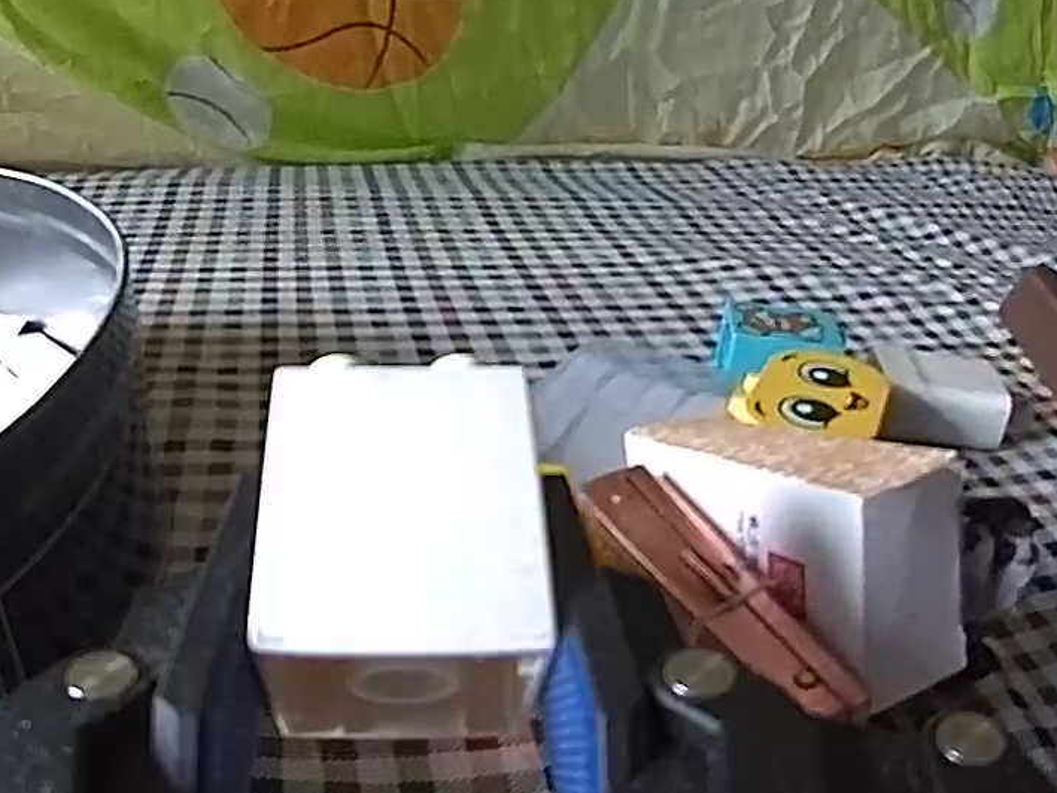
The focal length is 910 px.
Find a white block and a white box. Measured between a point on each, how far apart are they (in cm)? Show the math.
White block: pixel (944, 400), depth ≈ 25.4 cm
White box: pixel (406, 616), depth ≈ 8.7 cm
Difference across the image ≈ 17.5 cm
Depth difference = 25.4 − 8.7 = 16.7 cm
Straight-line distance = √(difference across the image² + depth difference²) = √(17.5² + 16.7²) = 24.2 cm
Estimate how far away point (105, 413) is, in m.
0.163
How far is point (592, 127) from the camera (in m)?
0.573
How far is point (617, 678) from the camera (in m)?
0.079
